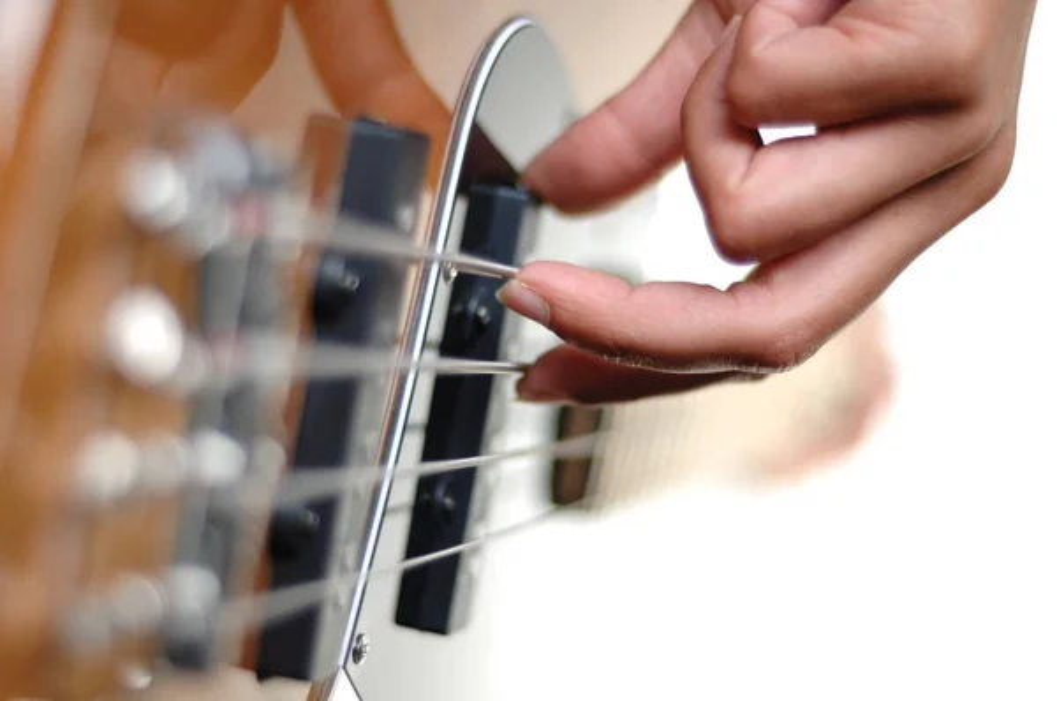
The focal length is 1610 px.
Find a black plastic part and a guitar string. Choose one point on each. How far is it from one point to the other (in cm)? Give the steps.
Black plastic part: at (337, 400), depth ~ 27.2 cm
Guitar string: at (335, 585), depth ~ 28.5 cm
Offset across the image ~ 3.3 cm
Depth offset = 28.5 - 27.2 = 1.3 cm
Total distance = sqrt(offset across the image**2 + depth offset**2) = sqrt(3.3**2 + 1.3**2) = 3.5 cm
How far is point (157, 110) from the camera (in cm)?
21.3
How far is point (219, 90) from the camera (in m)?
0.228
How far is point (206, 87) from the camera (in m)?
0.225
